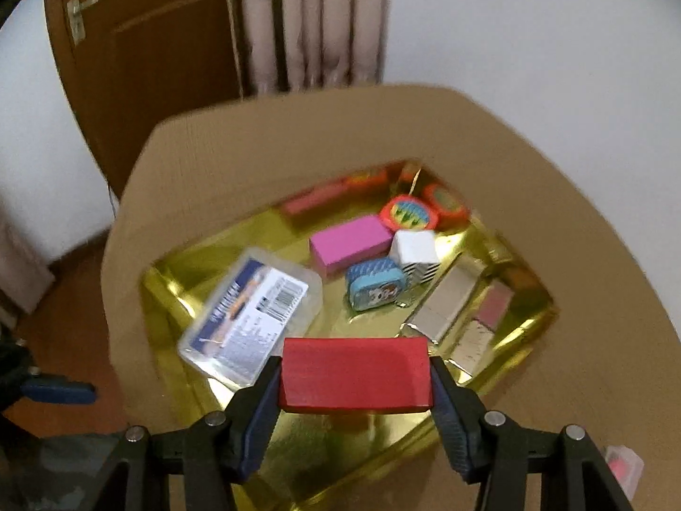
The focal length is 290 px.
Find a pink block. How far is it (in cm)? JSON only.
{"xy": [336, 247], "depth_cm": 20.5}
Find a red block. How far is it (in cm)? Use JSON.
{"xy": [326, 375], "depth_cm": 10.1}
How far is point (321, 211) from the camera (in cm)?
22.0
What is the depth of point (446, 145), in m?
0.34
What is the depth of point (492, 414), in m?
0.07
